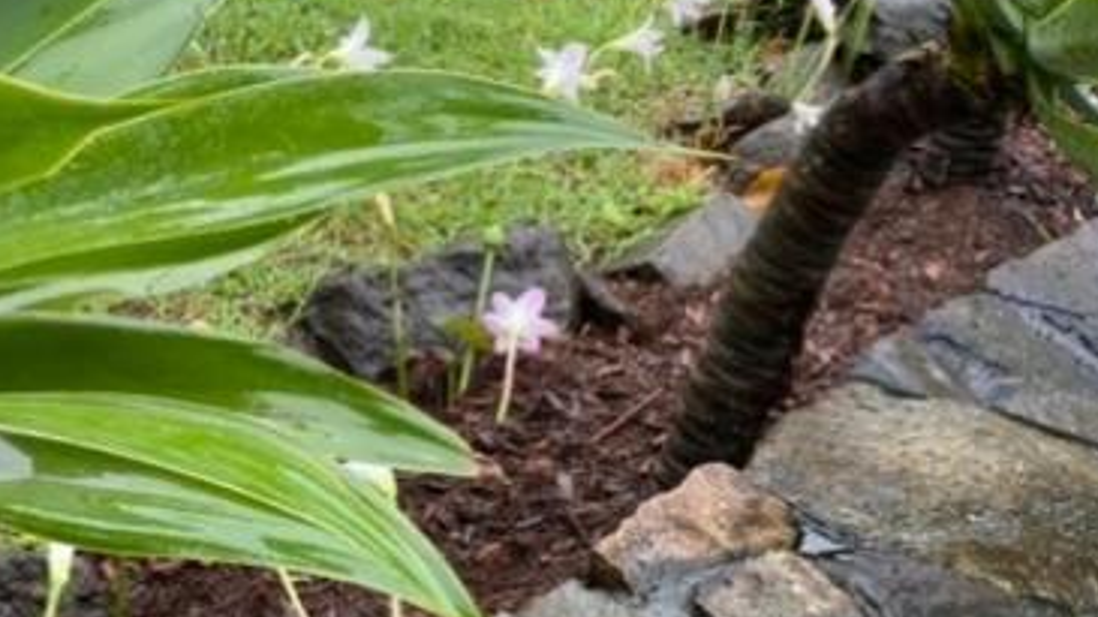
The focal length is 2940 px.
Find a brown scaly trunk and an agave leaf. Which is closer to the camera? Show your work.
Brown scaly trunk: at (807, 251), depth ≈ 204.7 cm
Agave leaf: at (221, 173), depth ≈ 131.1 cm
Compare the depths: 131.1 < 204.7
Closer: agave leaf
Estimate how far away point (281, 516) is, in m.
1.187
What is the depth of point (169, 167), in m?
1.317
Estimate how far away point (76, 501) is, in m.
1.222
